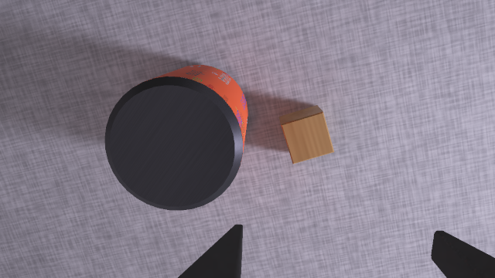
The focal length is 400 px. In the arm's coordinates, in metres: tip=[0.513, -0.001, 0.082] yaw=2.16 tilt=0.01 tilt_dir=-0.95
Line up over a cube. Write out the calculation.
Cube: pixel (306, 133)
Where the gripper would land: (296, 137)
Gap right in the picture ~ 0.007 m
Gap up in the picture ~ 0.003 m
Picture right, in the arm's axes = (cos(yaw), sin(yaw)) = (cos(2.16), sin(2.16)) = (-0.556, 0.831)
Picture up, in the arm's axes = (-sin(yaw), cos(yaw)) = (-0.831, -0.556)
Move = gap right * picture right + gap up * picture up = 0.007 * (-0.556, 0.831) + 0.003 * (-0.831, -0.556) = (-0.006, 0.004) m
Goal = tip + move = (0.513, -0.001) + (-0.006, 0.004) = (0.507, 0.003) m
Distance to move = sqrt((-0.006)**2 + 0.004**2) = 0.007 m
Lined up before moving (within 0.02 m)? 0.007 < 0.02, so yes
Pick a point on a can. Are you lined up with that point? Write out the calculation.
Can: pixel (179, 137)
Where the gripper would land: (296, 137)
Gap right in the picture ~ -0.070 m
Gap up in the picture ~ 0.016 m
Picture right, in the arm's axes = (cos(yaw), sin(yaw)) = (cos(2.16), sin(2.16)) = (-0.556, 0.831)
Picture up, in the arm's axes = (-sin(yaw), cos(yaw)) = (-0.831, -0.556)
Move = gap right * picture right + gap up * picture up = -0.070 * (-0.556, 0.831) + 0.016 * (-0.831, -0.556) = (0.026, -0.067) m
Goal = tip + move = (0.513, -0.001) + (0.026, -0.067) = (0.539, -0.068) m
Distance to move = sqrt(0.026**2 + (-0.067)**2) = 0.072 m
Lined up (within 0.02 m)? 0.072 >= 0.02, so no
